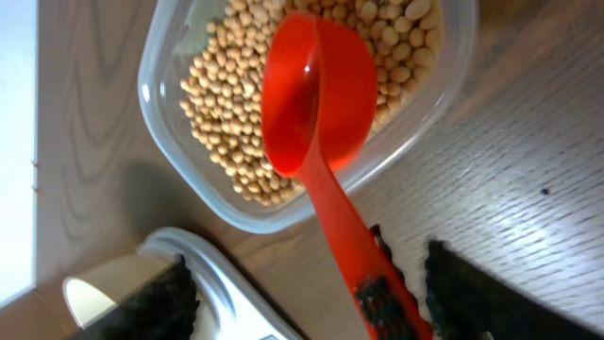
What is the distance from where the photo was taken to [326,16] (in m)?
0.131

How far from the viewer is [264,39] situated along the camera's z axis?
0.145 metres

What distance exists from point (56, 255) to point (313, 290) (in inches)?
24.83

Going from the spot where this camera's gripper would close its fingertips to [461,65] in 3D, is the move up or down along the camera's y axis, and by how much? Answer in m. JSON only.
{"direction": "up", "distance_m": 0.067}

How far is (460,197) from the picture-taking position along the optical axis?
0.181 metres

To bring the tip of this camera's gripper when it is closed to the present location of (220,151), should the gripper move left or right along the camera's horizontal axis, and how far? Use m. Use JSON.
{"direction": "left", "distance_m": 0.047}

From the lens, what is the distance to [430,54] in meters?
0.110

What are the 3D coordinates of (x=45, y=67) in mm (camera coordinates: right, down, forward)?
(-290, -115, 347)

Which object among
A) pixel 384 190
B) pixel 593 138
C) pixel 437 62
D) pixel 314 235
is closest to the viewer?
pixel 437 62

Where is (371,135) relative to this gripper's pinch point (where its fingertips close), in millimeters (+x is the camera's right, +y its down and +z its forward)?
(32, -49, 40)

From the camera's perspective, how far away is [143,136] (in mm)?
308

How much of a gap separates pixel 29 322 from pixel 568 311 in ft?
3.766

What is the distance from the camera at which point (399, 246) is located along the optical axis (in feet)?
0.706

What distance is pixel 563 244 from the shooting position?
0.536ft

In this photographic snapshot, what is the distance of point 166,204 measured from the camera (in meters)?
0.340

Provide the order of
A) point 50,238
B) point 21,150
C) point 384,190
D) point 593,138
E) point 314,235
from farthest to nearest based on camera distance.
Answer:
point 50,238
point 21,150
point 314,235
point 384,190
point 593,138

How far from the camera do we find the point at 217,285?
0.299 metres

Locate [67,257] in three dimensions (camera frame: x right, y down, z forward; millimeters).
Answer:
(-456, 175, 597)

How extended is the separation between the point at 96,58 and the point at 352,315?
34.0 cm

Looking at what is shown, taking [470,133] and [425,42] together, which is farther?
[470,133]

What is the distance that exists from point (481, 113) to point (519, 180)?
0.042m

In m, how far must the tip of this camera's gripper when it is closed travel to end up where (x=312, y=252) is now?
0.168

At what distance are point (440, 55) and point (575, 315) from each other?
182mm

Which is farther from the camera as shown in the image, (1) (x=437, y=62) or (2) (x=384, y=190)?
(2) (x=384, y=190)

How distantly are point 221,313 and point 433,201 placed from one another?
9.09 inches

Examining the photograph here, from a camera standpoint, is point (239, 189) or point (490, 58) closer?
point (490, 58)

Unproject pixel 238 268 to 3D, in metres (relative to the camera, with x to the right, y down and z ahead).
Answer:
(-0.064, 0.105, 0.322)
